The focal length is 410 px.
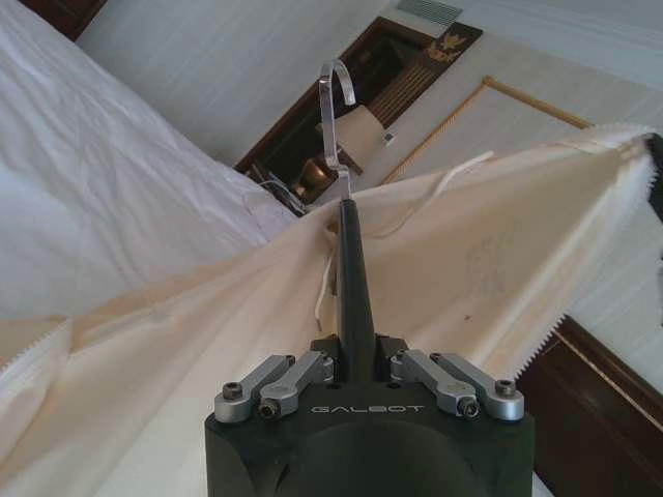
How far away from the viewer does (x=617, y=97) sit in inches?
80.99

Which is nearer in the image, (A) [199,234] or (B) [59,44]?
(A) [199,234]

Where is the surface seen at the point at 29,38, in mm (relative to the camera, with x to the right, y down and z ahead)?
(-756, -535, 1006)

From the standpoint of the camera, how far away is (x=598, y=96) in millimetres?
2118

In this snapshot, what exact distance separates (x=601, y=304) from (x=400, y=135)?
166.7 centimetres

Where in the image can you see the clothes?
(478, 270)

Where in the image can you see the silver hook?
(328, 114)

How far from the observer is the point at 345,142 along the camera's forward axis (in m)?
2.556

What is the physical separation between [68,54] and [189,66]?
2291 mm

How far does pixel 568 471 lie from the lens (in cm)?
149.7

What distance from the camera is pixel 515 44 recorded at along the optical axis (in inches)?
102.04

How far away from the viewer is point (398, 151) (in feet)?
9.076

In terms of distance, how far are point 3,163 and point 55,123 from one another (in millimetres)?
282

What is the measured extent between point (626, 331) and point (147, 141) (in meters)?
1.866

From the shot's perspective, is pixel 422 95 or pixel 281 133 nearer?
pixel 422 95

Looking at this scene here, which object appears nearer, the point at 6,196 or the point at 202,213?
the point at 6,196

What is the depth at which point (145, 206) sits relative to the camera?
0.807m

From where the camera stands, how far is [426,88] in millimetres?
2873

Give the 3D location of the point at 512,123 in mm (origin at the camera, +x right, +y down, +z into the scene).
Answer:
(1031, -753, 2347)
